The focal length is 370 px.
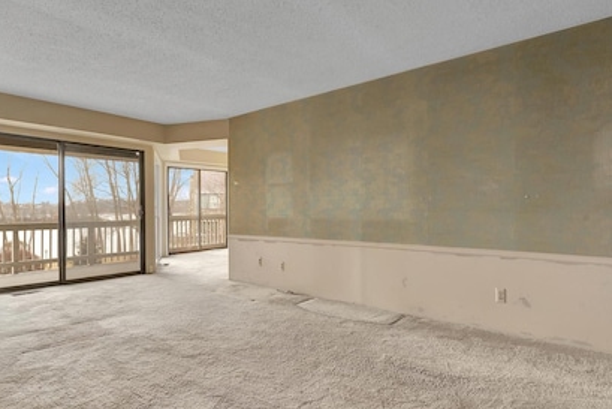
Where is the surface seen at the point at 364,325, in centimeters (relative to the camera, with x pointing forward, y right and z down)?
(364, 52, 116)

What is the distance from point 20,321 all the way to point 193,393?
2482mm

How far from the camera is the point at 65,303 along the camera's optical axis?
13.3 feet

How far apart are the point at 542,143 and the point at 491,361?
5.99 feet

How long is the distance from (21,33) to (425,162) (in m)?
3.76

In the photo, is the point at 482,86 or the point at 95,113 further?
the point at 95,113

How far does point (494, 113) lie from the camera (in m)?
3.61

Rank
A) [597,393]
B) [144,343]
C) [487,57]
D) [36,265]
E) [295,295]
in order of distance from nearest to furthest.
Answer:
[597,393] → [144,343] → [487,57] → [295,295] → [36,265]

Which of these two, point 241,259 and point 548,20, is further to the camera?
point 241,259

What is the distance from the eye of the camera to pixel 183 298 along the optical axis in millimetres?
4460

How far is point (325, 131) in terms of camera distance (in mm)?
4760

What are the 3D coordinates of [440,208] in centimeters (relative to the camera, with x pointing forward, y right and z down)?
(390, 129, 5)

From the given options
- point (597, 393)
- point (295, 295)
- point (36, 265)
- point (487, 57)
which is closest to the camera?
point (597, 393)

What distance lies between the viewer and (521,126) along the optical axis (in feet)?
11.4

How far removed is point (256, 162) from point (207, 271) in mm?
2266

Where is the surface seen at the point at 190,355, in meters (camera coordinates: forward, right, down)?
(2.71, -0.88, 1.14)

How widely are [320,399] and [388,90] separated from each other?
323 centimetres

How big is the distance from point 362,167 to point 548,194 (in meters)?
1.75

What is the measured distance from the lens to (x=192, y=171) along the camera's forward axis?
919 centimetres

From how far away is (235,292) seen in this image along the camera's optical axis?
4.87 m

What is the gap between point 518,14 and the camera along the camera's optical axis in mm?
2990

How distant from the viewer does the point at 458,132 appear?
3787 millimetres
